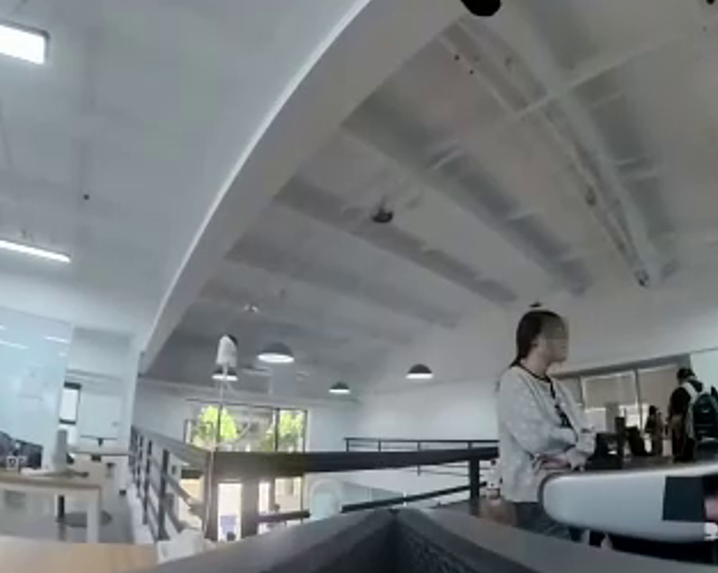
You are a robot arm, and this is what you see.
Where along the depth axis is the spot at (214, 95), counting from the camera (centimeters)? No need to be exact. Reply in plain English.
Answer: The camera sees the spot at (214, 95) at a depth of 282 cm.
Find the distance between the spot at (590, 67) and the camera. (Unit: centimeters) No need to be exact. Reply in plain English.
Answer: From where the picture was taken, the spot at (590, 67) is about 192 cm away.
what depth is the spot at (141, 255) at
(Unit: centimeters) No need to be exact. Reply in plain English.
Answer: From the lens, the spot at (141, 255) is about 527 cm away.
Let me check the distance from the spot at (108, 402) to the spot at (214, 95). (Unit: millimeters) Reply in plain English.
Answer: The Euclidean distance from the spot at (108, 402) to the spot at (214, 95) measures 4855 mm.
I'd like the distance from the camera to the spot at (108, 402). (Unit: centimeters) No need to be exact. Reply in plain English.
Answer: From the lens, the spot at (108, 402) is about 483 cm away.
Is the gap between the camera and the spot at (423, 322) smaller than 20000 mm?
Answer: Yes
